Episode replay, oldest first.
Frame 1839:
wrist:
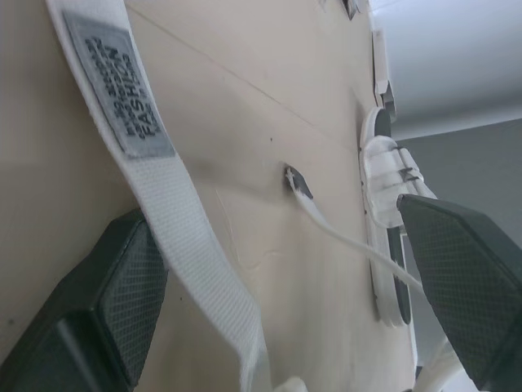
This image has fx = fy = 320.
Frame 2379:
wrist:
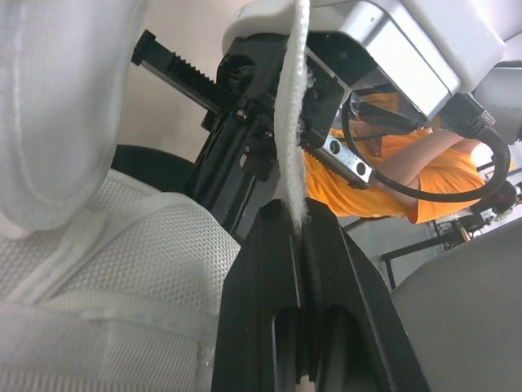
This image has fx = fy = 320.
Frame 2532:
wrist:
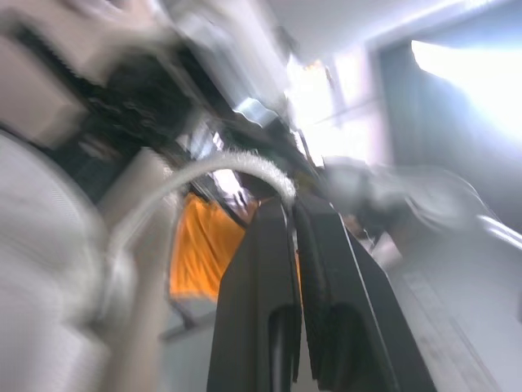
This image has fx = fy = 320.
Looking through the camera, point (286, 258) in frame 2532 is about 7 cm away.
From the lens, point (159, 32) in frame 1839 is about 11 cm away.
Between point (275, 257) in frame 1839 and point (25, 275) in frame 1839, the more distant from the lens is point (275, 257) in frame 1839.
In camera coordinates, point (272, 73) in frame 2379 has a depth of 11 cm.
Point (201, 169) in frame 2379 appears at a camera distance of 13 cm.
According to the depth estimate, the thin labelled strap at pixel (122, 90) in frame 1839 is 8 cm from the camera.
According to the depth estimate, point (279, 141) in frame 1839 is 18 cm from the camera.
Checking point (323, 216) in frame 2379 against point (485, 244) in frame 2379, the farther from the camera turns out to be point (485, 244) in frame 2379.
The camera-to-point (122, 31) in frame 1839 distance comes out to 8 cm.
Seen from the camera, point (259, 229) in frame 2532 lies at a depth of 7 cm.
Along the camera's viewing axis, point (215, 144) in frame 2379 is 13 cm out.
